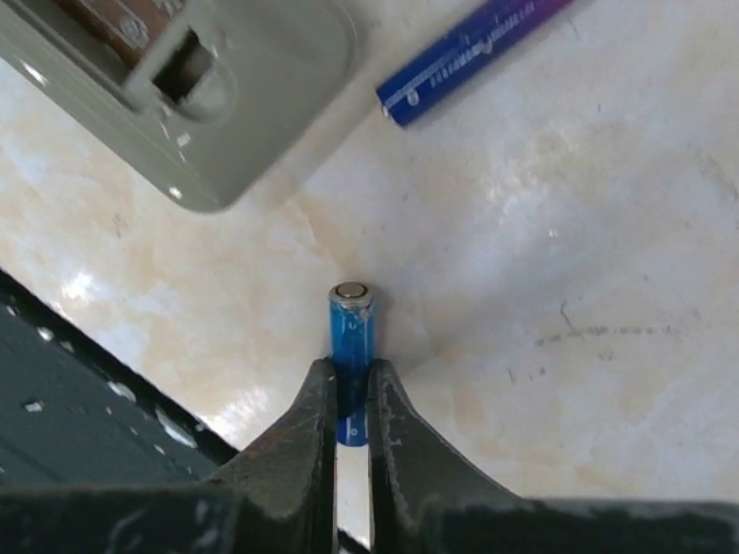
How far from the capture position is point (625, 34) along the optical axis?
114 mm

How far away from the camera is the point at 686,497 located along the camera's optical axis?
0.16m

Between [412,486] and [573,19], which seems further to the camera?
[573,19]

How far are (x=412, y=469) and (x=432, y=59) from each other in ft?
0.24

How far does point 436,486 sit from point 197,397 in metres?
0.10

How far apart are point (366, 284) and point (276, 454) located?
6.1 centimetres

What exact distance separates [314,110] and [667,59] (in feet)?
0.23

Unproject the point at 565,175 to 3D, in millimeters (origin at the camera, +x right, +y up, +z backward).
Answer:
(42, 22, -127)

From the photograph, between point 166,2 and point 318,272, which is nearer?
point 166,2

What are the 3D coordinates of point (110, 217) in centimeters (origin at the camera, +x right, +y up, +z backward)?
(-6.0, 1.4, -13.6)

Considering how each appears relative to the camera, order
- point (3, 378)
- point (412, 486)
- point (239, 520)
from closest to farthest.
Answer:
point (239, 520) → point (412, 486) → point (3, 378)

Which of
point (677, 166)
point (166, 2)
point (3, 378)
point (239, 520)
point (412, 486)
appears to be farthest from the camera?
point (3, 378)

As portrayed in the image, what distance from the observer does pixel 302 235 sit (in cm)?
13.6

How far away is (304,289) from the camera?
0.465 feet

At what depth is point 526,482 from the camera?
16.4 centimetres

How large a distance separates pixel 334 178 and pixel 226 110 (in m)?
0.03

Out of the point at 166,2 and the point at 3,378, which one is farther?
the point at 3,378

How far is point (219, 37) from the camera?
0.318ft

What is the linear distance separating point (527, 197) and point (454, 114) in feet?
0.08

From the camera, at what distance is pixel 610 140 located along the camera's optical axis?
0.404 ft

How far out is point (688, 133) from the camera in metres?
0.12

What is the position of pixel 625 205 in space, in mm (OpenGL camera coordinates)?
(56, 16, -129)

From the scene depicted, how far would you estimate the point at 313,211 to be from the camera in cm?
13.3
